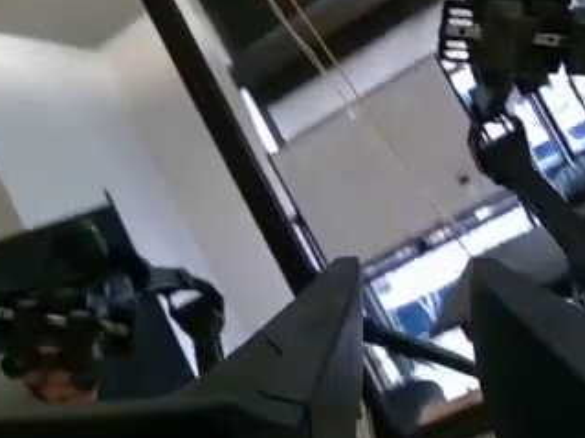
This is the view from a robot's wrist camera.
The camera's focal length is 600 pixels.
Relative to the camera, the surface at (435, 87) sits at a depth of 353.9 centimeters.
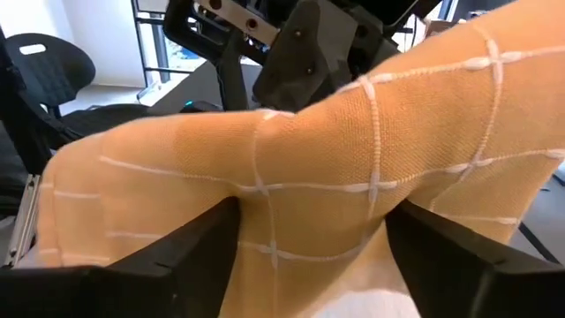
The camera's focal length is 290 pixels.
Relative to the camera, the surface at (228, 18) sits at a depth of 14.7 centimeters.
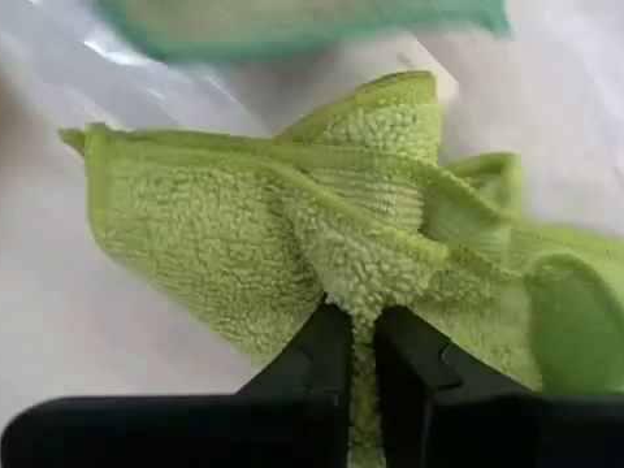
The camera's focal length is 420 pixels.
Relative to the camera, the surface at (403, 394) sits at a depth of 7.0 centimeters.
